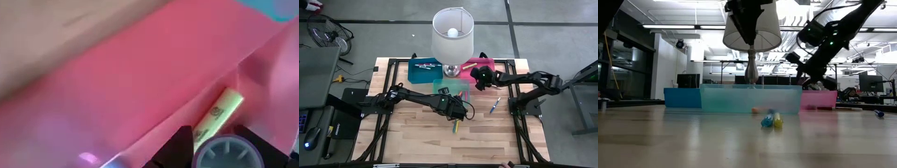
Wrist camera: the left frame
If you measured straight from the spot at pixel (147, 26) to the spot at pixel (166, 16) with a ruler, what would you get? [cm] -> 1.2 cm
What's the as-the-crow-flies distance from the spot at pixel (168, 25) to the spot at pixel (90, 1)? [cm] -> 4.0 cm
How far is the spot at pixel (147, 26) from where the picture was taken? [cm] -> 14.0 cm
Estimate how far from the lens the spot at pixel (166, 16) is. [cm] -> 14.3 cm
